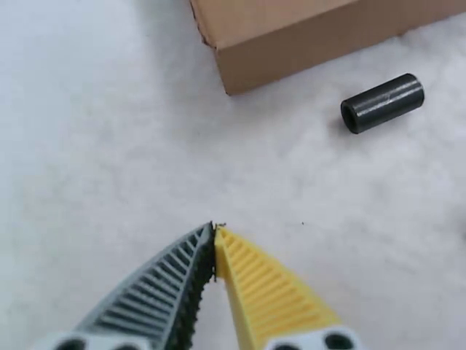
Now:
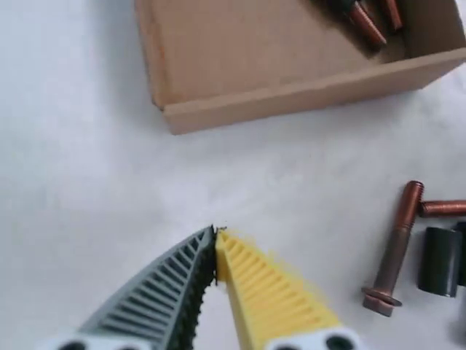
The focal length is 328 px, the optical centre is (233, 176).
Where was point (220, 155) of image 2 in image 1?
[289, 113]
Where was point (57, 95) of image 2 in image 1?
[127, 90]
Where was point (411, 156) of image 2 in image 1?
out of view
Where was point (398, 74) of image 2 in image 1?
out of view
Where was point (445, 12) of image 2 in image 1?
out of view
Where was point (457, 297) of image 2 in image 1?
out of view
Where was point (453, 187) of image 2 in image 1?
out of view
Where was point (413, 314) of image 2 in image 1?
out of view
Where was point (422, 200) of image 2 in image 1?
out of view
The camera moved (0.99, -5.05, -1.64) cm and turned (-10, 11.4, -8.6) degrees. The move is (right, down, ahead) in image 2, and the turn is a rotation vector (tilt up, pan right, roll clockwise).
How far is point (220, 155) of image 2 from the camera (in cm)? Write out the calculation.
Match in image 1: (289, 113)
Lens distortion: small
Without the rotation = (289, 113) rotated by (10, -11.4, 8.6) degrees = (238, 57)
Disparity in y = 57 - 155 = -98 px
Pixels from centre = 57 - 176 = -119 px
Depth = (focal length · move down - pixels from centre · move ahead) / disparity = (328 · (-5.05) - (-119) · (-1.64)) / (-98) = (-1656.4 - 195.16) / (-98) = -1851.56 / (-98) = 18.9 cm
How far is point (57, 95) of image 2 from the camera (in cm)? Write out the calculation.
Match in image 1: (127, 90)
Lens distortion: small
Without the rotation = (127, 90) rotated by (10, -11.4, 8.6) degrees = (60, -9)
Disparity in y = -9 - 95 = -104 px
Pixels from centre = -9 - 176 = -185 px
Depth = (focal length · move down - pixels from centre · move ahead) / disparity = (328 · (-5.05) - (-185) · (-1.64)) / (-104) = (-1656.4 - 303.4) / (-104) = -1959.8 / (-104) = 18.8 cm
